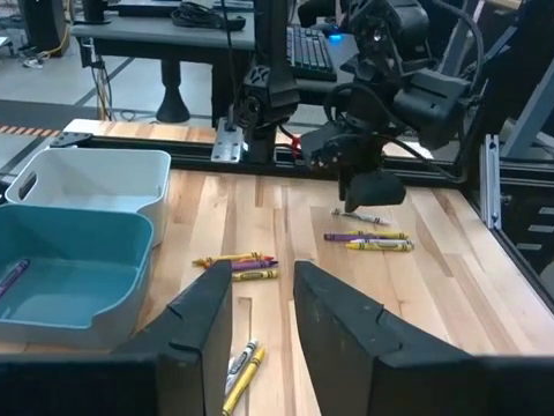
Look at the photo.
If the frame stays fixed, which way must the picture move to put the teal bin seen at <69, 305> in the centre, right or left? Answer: right
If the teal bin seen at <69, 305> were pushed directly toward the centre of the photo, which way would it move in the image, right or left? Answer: right
